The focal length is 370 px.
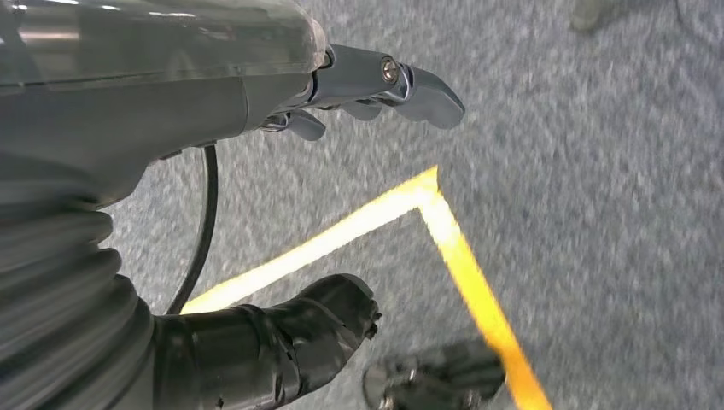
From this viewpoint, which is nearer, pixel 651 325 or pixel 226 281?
pixel 651 325

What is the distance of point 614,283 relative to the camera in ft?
1.857

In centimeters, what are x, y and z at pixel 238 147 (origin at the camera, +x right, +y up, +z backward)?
(-27.1, 12.0, -80.4)

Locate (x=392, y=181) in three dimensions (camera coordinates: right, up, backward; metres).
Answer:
(0.055, 0.039, -0.691)

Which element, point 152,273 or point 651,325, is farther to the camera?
point 152,273

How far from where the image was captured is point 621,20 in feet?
1.993

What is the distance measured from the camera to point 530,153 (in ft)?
2.053

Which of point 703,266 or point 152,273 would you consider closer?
point 703,266

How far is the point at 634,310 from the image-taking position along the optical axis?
0.554m

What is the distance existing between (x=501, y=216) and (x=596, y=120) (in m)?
0.219

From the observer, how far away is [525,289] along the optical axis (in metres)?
0.602

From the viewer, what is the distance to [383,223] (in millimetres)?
687

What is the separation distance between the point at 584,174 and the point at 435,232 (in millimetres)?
259

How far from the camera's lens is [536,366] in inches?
23.01

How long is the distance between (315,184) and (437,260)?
0.919 feet

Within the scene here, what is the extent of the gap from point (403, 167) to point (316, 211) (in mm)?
191

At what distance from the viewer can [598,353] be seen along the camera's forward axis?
56.2 cm

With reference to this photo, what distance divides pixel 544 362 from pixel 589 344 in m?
0.073

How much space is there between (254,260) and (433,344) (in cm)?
38.5

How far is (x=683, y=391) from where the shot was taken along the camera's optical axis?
1.721 ft

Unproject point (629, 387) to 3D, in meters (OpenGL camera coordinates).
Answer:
(0.399, -0.277, -0.544)
